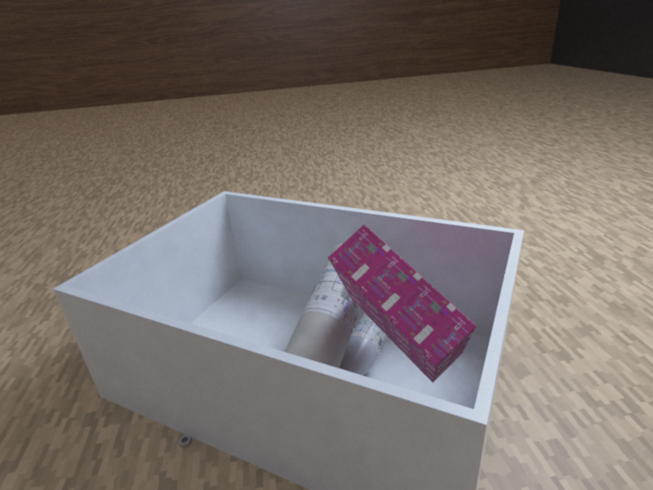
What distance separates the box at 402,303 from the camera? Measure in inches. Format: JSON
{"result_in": 19}
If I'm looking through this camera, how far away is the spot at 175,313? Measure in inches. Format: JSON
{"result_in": 33}
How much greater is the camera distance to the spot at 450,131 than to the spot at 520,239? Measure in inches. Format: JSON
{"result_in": 56}
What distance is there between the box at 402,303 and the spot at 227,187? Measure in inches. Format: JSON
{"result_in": 49}
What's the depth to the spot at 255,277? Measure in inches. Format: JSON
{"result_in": 39}
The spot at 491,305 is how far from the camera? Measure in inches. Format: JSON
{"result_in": 30}
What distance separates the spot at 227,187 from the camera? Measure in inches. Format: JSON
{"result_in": 63}
